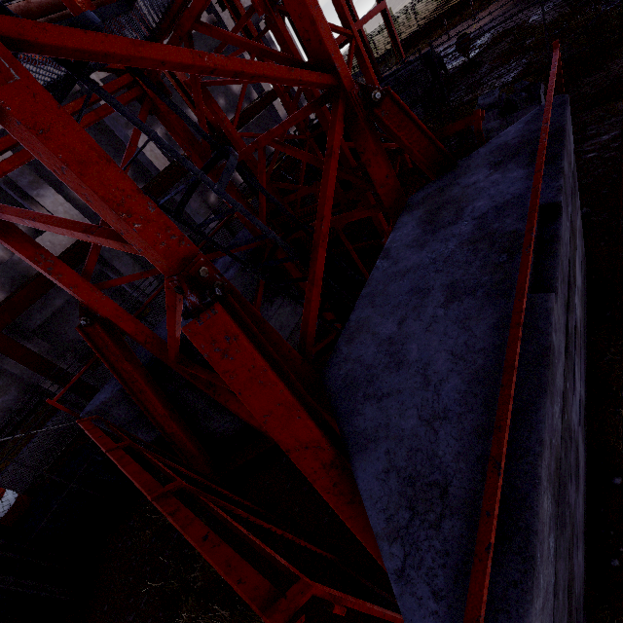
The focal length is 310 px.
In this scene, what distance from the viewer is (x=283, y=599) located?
129cm

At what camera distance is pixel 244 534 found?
186 cm

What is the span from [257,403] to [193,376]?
8.95 feet

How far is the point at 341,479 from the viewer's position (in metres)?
1.77

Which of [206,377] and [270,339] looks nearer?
[270,339]

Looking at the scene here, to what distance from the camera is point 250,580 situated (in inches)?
55.9

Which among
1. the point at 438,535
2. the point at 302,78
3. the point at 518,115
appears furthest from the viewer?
the point at 518,115

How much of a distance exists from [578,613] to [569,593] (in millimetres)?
535

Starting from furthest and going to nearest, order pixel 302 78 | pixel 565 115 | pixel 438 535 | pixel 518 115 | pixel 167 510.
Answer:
pixel 518 115 > pixel 565 115 > pixel 302 78 > pixel 167 510 > pixel 438 535

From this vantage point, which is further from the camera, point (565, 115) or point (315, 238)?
point (565, 115)

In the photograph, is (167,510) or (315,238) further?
(315,238)

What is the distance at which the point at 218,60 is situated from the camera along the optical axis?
6.20 feet

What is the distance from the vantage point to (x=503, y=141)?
3035 millimetres

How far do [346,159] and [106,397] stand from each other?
585 centimetres

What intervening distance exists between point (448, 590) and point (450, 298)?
4.91 feet

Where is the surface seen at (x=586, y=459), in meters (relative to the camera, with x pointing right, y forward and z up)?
(2.54, 2.87, -1.37)

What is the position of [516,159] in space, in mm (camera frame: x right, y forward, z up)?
(1786, 2715, 1328)

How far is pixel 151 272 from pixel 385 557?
3660mm

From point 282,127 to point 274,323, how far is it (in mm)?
3019

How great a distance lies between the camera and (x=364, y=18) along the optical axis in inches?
637

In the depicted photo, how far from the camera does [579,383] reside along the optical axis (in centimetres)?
264

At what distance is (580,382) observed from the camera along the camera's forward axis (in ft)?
9.01

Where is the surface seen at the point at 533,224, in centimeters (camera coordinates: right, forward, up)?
(110, 154, 43)
